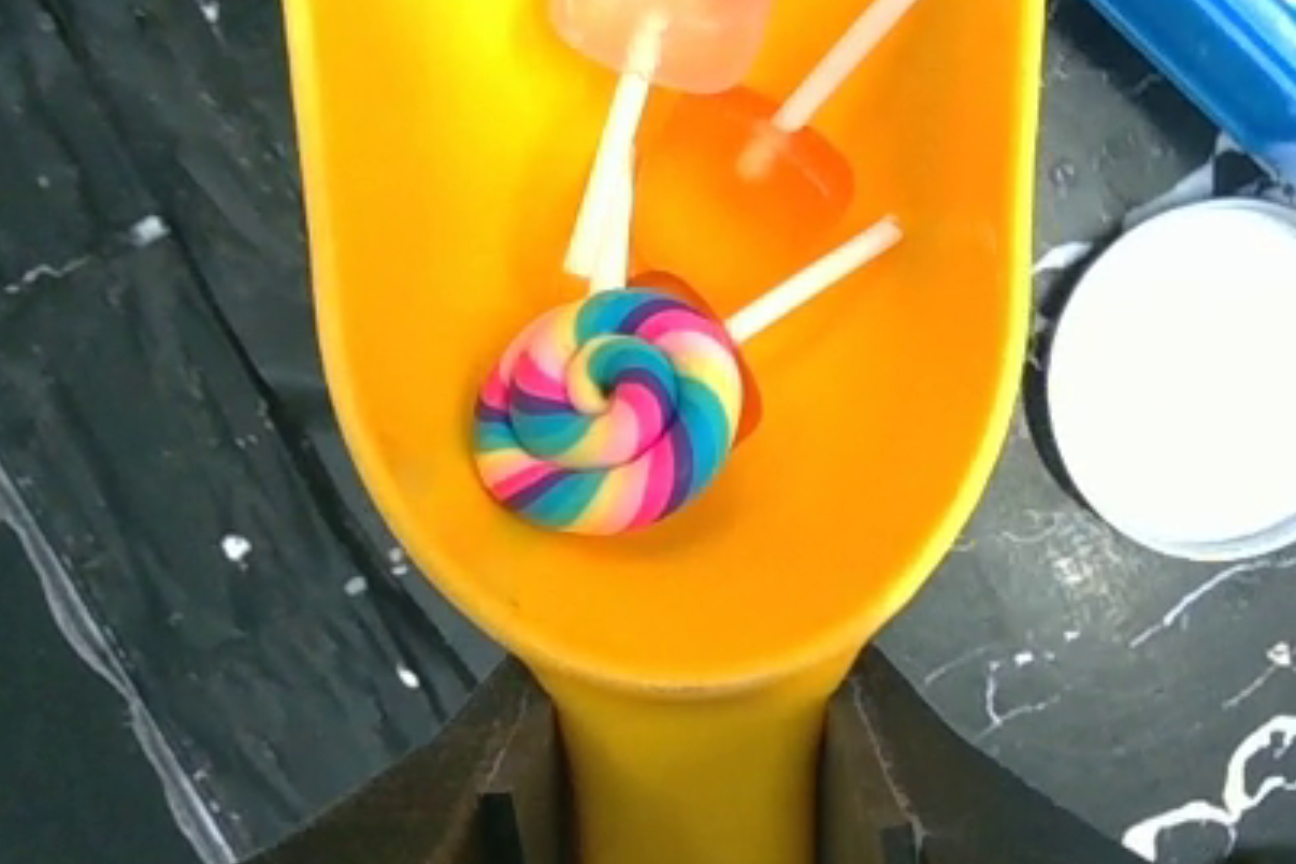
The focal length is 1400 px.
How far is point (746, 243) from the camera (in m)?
0.14
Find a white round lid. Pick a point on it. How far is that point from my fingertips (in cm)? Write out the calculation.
Where the fingertips would meet: at (697, 655), depth ≈ 14.9 cm
White round lid: at (1220, 365), depth ≈ 33.6 cm
Forward = object depth − fingertip depth = 33.6 − 14.9 = 18.7 cm
Right of the fingertips ≈ 12.3 cm
Down from the fingertips ≈ -4.5 cm
Total distance = √(forward² + right² + down²) = √(18.7² + 12.3² + (-4.5)²) = 22.8 cm
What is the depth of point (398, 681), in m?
0.35
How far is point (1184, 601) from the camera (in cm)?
34.9
